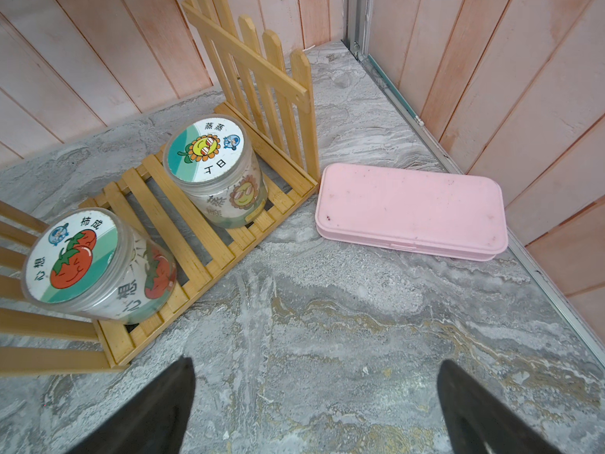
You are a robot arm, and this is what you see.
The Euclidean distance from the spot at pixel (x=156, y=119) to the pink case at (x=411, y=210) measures forty-three centimetres.
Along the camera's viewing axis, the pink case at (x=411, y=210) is twenty-nine centimetres out.
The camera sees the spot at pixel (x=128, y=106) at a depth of forty-six centimetres.
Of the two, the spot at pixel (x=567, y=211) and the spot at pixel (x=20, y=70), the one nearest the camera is the spot at pixel (x=567, y=211).
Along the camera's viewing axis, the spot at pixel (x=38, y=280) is twenty-two centimetres out.
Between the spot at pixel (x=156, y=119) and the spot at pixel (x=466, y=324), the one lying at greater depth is the spot at pixel (x=156, y=119).
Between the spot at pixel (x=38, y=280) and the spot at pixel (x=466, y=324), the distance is thirty-eight centimetres.
